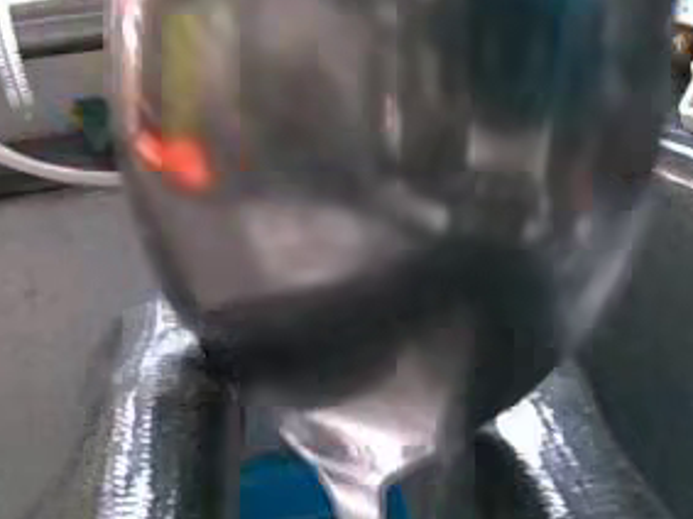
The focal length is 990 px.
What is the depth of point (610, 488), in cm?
6.5
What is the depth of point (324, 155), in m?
0.07
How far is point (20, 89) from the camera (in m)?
0.42
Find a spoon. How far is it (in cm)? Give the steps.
Location: (390, 30)
Opposite edges: (165, 288), (610, 288)
Size in pixels = 610 − 165 = 445 px
Real size ≈ 3.2 cm
Depth = focal length × real size ÷ size in pixels = 990 × 3.2 ÷ 445 = 7.1 cm
